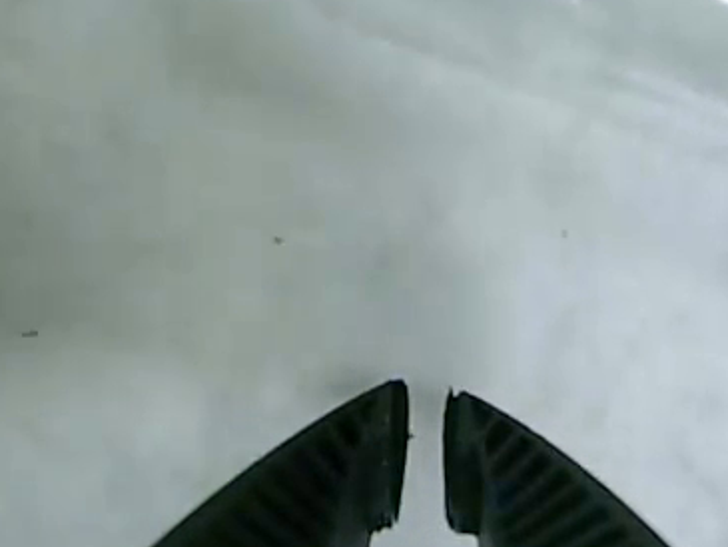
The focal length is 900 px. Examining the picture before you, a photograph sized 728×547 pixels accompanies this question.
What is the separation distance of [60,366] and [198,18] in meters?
0.06

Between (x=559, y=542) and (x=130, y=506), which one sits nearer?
(x=559, y=542)

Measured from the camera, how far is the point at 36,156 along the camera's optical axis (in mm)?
126

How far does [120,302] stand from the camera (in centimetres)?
13.2

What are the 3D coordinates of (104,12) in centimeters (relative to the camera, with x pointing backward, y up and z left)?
(-11.8, 3.2, 3.2)

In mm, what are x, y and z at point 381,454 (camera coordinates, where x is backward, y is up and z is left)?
(-119, -24, -2)

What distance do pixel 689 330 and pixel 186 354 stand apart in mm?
72

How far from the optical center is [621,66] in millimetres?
112

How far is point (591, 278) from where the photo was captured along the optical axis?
0.12m

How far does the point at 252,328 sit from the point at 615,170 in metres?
0.06

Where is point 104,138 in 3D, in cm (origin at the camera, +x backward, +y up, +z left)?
(-12.4, 1.7, 3.4)

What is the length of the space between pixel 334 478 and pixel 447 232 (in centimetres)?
3.6

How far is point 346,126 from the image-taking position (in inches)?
4.68

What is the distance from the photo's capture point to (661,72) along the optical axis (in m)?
0.11

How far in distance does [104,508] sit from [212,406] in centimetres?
2.6

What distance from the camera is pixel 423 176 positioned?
0.393ft

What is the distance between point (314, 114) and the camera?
11.9cm

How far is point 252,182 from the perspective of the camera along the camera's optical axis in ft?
0.40

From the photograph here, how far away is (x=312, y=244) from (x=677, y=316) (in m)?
0.05
